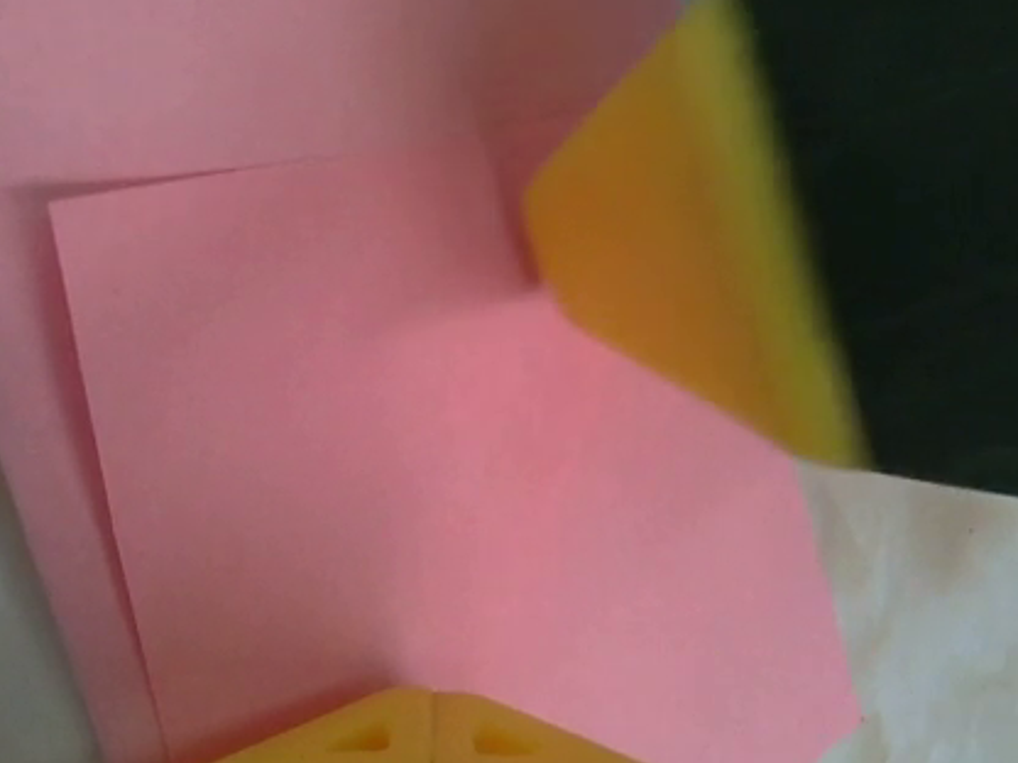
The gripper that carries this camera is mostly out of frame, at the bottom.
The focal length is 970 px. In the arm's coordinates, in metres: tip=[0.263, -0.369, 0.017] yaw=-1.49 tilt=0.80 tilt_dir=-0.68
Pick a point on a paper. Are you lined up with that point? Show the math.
Paper: at (382, 478)
Where the gripper would land if lowered vertically: (417, 735)
Gap right in the image ≈ -0.006 m
Gap up in the image ≈ 0.026 m
Image right, in the arm's axes = (cos(yaw), sin(yaw)) = (cos(-1.49), sin(-1.49)) = (0.081, -0.997)
Image up, in the arm's axes = (-sin(yaw), cos(yaw)) = (0.997, 0.081)
Move = gap right × image right + gap up × image up = -0.006 × (0.081, -0.997) + 0.026 × (0.997, 0.081) = (0.025, 0.008) m
Goal = tip + move = (0.263, -0.369) + (0.025, 0.008) = (0.288, -0.361) m
Length of the move = √(0.025² + 0.008²) = 0.026 m
Lined up (within 0.02 m)? 0.026 ≥ 0.02, so no
